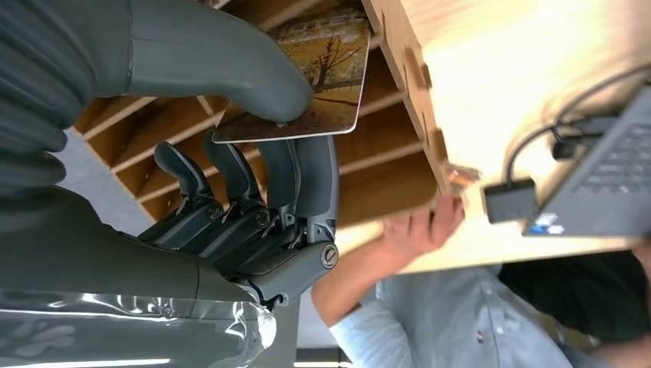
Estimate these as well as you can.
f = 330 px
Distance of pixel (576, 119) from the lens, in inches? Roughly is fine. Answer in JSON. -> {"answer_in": 12}
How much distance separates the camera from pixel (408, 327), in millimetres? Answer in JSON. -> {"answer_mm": 604}
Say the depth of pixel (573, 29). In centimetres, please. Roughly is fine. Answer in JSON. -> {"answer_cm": 25}
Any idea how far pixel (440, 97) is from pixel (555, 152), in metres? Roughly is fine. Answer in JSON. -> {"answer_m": 0.12}
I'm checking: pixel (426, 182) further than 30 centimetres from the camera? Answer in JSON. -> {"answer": false}
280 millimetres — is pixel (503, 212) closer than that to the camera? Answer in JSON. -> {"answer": false}
